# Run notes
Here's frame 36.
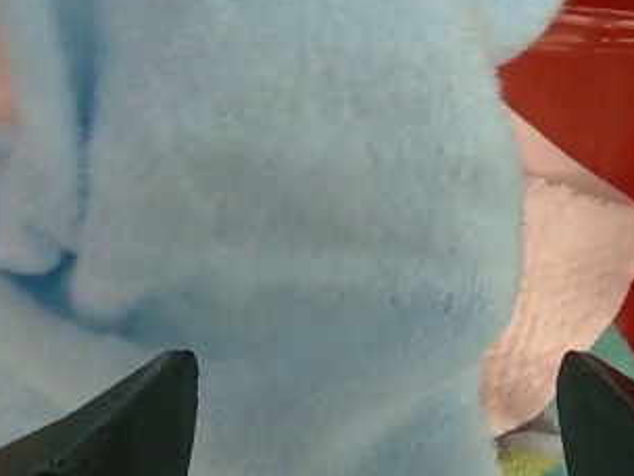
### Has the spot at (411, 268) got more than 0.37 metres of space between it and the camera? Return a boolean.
False

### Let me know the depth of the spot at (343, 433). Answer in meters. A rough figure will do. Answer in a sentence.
Seen from the camera, the spot at (343, 433) lies at a depth of 0.17 metres.

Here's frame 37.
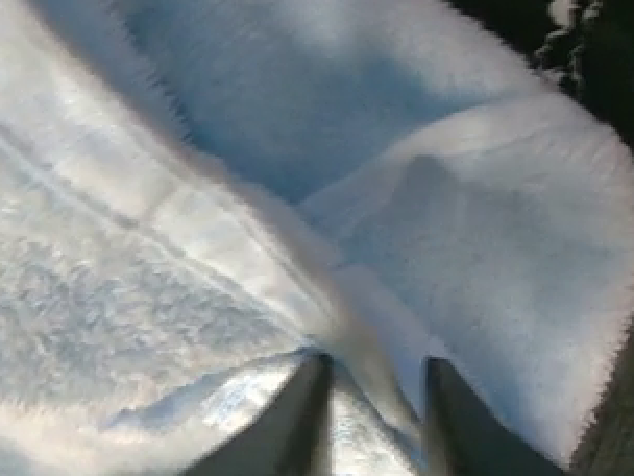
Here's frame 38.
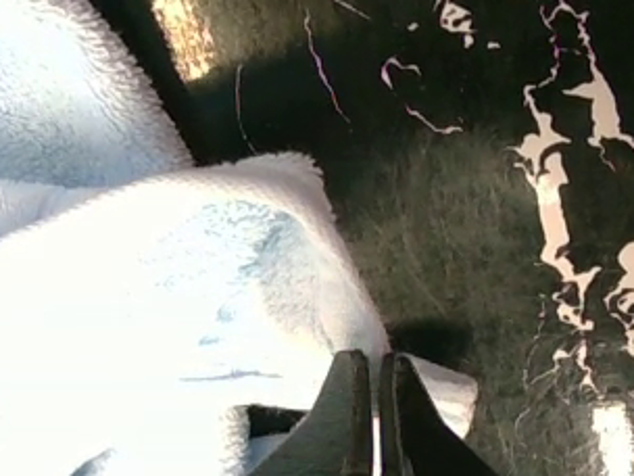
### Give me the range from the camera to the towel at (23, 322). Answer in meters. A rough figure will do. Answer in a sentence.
The picture puts the towel at (23, 322) at a depth of 0.19 metres.

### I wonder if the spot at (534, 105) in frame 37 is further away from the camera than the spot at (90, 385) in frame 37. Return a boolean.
False

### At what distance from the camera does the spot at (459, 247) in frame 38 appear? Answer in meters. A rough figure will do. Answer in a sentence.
The spot at (459, 247) in frame 38 lies at roughly 0.20 metres from the camera.

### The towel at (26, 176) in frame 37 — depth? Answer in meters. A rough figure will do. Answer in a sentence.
The towel at (26, 176) in frame 37 appears at a camera distance of 0.16 metres.

